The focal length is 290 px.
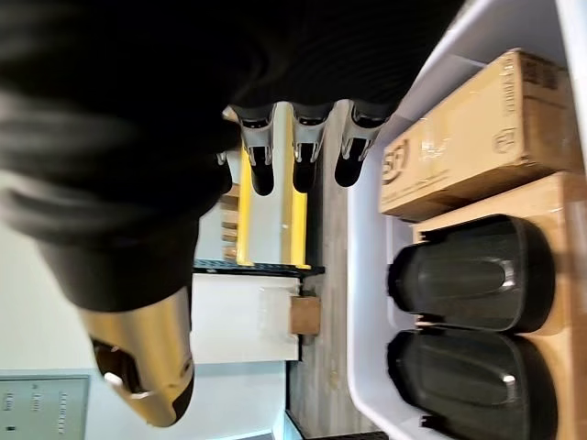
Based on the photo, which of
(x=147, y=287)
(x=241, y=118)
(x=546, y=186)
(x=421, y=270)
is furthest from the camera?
(x=421, y=270)

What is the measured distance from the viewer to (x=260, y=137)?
13.3 centimetres

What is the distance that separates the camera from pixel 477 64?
0.300 m

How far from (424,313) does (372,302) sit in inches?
3.41

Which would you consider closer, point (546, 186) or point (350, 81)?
point (350, 81)

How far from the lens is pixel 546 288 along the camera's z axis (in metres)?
0.249

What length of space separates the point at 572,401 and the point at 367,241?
28.8 cm

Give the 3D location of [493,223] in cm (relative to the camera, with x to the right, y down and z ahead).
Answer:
(22.4, -1.1, 30.3)

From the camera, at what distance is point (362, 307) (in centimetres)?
46.3

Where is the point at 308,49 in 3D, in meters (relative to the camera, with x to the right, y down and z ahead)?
(0.006, -0.040, 0.064)

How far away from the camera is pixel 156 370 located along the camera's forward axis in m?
0.075

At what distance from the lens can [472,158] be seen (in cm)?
29.7

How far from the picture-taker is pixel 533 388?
0.249m

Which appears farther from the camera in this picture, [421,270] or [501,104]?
[421,270]

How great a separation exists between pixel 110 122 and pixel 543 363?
1.173 ft

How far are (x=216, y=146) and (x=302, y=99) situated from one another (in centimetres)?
3.5

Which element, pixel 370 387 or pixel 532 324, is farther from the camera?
pixel 370 387

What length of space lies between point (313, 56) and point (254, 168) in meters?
0.090

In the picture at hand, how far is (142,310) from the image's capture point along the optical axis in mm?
64

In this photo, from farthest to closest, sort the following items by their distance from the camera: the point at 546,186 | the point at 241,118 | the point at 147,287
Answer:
1. the point at 546,186
2. the point at 241,118
3. the point at 147,287

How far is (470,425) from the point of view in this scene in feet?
1.026

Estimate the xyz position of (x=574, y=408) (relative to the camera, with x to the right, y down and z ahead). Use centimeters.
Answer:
(23.8, 14.1, 22.7)
